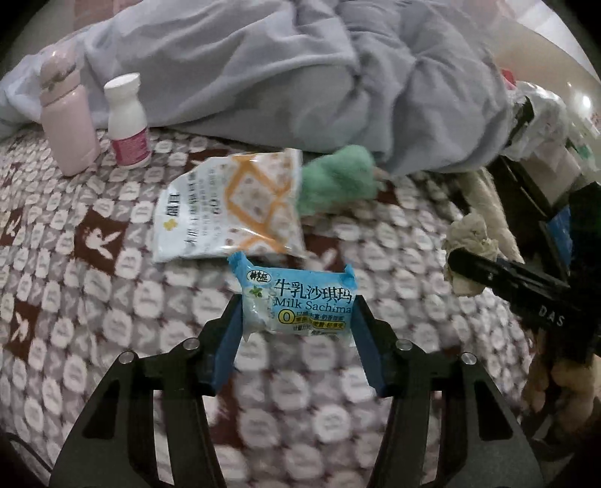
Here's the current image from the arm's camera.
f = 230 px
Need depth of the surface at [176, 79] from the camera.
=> 18.2 centimetres.
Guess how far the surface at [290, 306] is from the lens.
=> 10.4 centimetres.
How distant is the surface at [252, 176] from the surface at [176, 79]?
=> 17.0 centimetres.
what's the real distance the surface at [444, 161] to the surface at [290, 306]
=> 26.1 centimetres.
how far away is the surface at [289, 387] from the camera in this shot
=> 13.2 centimetres.
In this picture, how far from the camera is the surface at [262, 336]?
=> 14.8 centimetres.
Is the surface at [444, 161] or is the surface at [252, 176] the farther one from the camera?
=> The surface at [444, 161].
